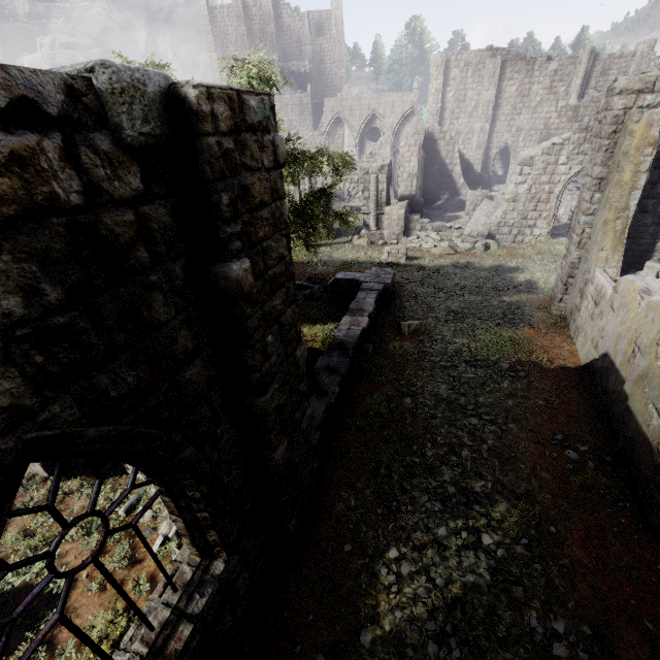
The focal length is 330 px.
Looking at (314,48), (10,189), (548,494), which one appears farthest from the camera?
(314,48)

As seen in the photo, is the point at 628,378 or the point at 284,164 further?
the point at 628,378

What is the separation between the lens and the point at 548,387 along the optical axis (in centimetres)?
905

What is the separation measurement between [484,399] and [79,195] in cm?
921

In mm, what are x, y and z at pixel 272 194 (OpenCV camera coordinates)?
(-630, -1492, 3631)

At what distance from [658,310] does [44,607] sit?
471 inches

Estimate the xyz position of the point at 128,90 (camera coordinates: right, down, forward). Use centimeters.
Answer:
(-133, -158, 218)

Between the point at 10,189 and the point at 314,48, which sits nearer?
the point at 10,189

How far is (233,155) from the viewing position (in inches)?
114

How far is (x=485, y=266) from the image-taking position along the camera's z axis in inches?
692

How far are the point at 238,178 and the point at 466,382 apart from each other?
27.9 ft

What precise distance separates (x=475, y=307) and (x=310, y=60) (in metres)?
54.7

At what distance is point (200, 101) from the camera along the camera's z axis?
8.13 feet

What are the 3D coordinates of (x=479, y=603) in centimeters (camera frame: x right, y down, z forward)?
(223, 411, 495)

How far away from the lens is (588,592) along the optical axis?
500 centimetres

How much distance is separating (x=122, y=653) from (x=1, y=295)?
398 cm

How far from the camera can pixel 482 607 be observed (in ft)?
16.1

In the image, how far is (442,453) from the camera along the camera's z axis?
734cm

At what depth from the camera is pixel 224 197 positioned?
2846 mm

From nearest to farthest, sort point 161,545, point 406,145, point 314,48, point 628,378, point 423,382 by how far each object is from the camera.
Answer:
1. point 161,545
2. point 628,378
3. point 423,382
4. point 406,145
5. point 314,48

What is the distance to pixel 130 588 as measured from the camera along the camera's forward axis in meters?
5.38

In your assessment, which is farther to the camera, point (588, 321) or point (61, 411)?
point (588, 321)

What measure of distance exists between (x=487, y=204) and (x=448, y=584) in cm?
2321
